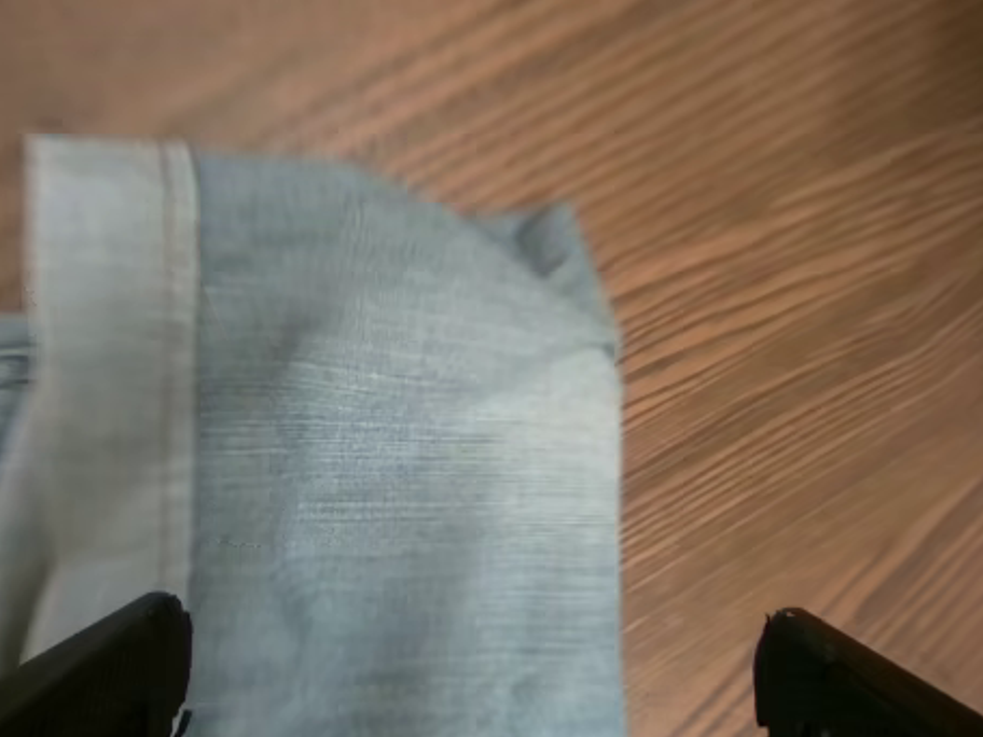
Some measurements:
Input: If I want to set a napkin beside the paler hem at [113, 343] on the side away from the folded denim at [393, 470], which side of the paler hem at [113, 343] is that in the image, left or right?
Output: left
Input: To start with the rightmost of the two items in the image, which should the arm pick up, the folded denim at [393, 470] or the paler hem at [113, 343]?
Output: the folded denim
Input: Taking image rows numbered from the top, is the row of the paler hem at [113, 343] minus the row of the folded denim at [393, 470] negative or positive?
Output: negative
